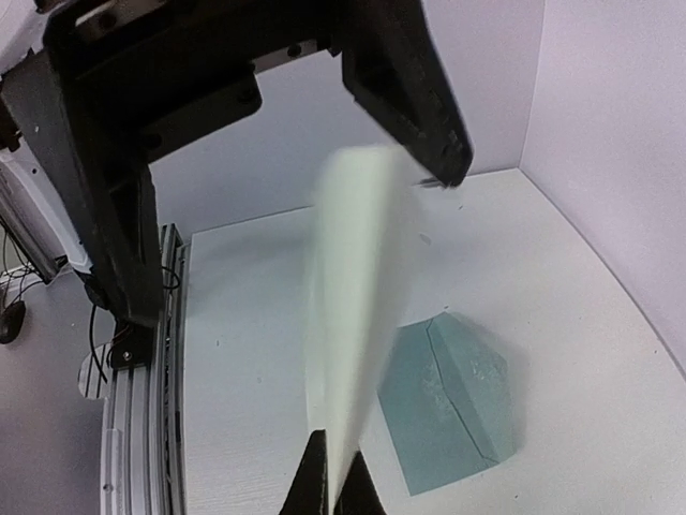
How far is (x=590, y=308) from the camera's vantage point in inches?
18.70

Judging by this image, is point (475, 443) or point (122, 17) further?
point (475, 443)

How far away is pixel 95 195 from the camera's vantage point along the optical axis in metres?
0.068

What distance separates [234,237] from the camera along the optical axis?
0.664 m

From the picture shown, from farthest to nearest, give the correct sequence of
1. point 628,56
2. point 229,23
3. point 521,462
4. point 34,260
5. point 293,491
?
point 34,260 → point 628,56 → point 521,462 → point 229,23 → point 293,491

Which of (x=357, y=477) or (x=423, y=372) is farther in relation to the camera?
(x=423, y=372)

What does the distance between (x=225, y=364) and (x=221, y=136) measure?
36.0 cm

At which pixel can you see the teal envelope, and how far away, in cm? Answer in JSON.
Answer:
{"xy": [456, 397], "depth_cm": 41.7}

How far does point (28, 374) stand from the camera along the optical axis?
1.526ft

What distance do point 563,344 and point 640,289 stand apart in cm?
20.1

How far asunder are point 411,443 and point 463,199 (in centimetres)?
47.0

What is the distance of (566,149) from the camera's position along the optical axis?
0.584 m

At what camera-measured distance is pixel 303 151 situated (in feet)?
2.042

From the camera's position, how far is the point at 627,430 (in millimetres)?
337

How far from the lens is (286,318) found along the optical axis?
1.733 ft

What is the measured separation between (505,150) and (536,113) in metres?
0.109

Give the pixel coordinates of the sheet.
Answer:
[347,290]

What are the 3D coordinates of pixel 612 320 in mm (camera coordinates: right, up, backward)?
(427, -95, -453)

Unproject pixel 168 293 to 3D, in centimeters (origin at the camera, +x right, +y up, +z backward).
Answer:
(-27.9, -5.9, -57.4)
